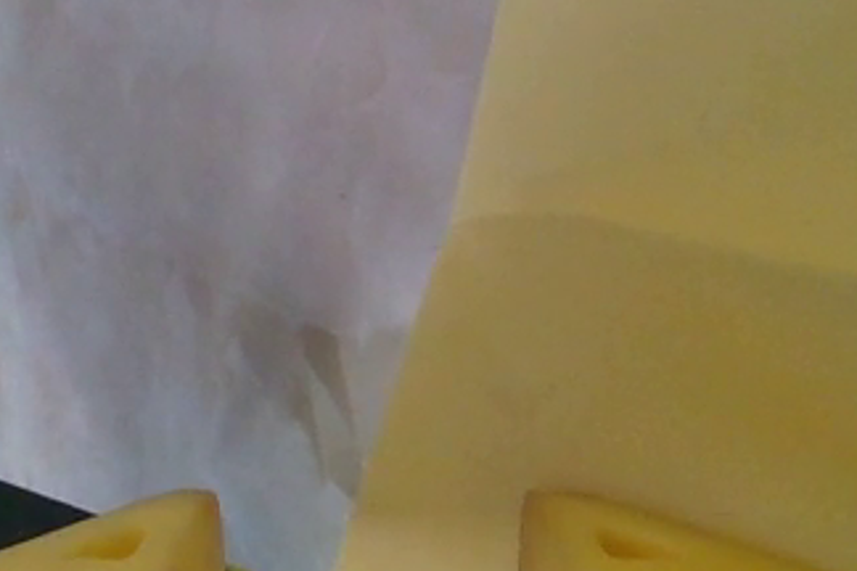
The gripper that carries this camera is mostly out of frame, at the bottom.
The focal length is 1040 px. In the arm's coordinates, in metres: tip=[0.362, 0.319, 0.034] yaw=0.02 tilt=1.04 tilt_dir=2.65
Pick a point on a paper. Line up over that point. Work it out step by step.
Paper: at (845, 35)
Going straight down, the gripper lands at: (518, 505)
Error right in the image: about 0.034 m
Error up in the image: about 0.043 m
Image right, in the arm's axes = (cos(yaw), sin(yaw)) = (cos(0.02), sin(0.02)) = (1.000, 0.020)
Image up, in the arm's axes = (-sin(yaw), cos(yaw)) = (-0.020, 1.000)
Move = error right * image right + error up * image up = 0.034 * (1.000, 0.020) + 0.043 * (-0.020, 1.000) = (0.033, 0.044) m
New position = tip + move = (0.362, 0.319) + (0.033, 0.044) = (0.395, 0.363) m
Distance to move = sqrt(0.033^2 + 0.044^2) = 0.055 m
Lined up before moving (within 0.02 m)? 0.055 >= 0.02, so no
